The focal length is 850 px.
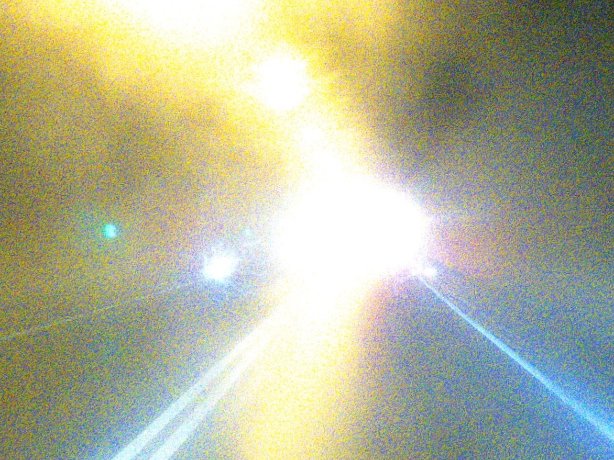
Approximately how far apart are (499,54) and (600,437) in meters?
11.8

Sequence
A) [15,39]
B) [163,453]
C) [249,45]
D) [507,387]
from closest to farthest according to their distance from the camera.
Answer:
[163,453], [507,387], [15,39], [249,45]

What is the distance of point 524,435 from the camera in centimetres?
640

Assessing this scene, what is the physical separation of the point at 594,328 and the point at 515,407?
497cm

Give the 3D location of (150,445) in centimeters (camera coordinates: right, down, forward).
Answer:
(-113, 149, 624)

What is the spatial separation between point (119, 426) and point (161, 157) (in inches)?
841

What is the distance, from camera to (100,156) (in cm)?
2191

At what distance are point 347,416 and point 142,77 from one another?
13391mm

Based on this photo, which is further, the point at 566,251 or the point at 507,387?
the point at 566,251

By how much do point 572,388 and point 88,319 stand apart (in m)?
10.0

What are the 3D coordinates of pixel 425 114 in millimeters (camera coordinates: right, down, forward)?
(3745, -3490, 26662)

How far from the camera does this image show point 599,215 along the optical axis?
43.4 feet

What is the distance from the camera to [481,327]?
13.7 meters

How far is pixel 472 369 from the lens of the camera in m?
9.66

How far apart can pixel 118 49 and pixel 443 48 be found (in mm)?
6464

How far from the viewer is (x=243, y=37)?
54.2ft

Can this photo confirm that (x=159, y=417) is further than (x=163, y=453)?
Yes

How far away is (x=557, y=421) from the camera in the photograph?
687 centimetres

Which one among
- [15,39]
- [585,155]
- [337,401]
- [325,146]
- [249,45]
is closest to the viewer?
[337,401]

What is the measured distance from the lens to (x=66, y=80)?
17.9 m

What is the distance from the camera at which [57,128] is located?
60.6ft

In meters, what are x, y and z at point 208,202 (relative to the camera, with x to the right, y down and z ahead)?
(-4.15, -1.12, 36.25)

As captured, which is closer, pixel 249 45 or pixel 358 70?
pixel 249 45
